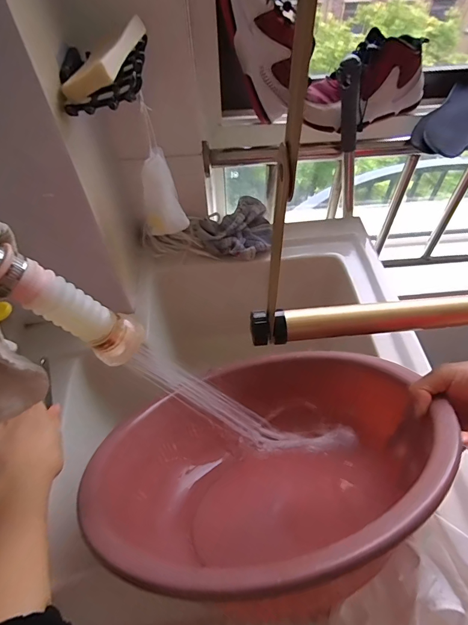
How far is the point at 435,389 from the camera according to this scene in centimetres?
33.0

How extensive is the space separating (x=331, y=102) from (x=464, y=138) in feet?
0.80

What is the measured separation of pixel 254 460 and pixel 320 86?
2.072ft

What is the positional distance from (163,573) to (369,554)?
12.3cm

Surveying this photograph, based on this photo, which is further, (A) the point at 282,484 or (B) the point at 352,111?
(B) the point at 352,111

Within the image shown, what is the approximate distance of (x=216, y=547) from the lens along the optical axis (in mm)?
366

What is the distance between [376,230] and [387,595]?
4.454 ft

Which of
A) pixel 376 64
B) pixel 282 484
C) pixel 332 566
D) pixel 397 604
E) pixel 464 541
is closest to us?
pixel 332 566

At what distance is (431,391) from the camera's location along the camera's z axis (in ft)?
1.08

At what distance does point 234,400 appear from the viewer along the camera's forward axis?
0.54m

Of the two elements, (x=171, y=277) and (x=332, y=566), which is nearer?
(x=332, y=566)

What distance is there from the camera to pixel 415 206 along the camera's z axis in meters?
1.15

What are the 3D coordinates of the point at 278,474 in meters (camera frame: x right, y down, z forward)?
(0.056, 0.202, 0.452)

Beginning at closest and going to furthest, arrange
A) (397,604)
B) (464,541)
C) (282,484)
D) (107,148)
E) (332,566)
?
(332,566) → (397,604) → (464,541) → (282,484) → (107,148)

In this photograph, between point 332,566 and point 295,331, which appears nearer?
point 332,566

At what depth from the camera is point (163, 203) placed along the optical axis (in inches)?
19.19

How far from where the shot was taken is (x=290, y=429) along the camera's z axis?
1.710ft

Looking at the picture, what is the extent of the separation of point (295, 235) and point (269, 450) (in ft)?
1.31

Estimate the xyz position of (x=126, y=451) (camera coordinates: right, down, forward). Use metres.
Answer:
(-0.122, 0.158, 0.410)

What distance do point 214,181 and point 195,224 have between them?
0.17m

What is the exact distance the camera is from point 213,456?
1.648ft

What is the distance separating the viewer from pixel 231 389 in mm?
538

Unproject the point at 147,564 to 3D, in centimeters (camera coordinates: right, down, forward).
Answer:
(-5.5, 16.0, 23.1)
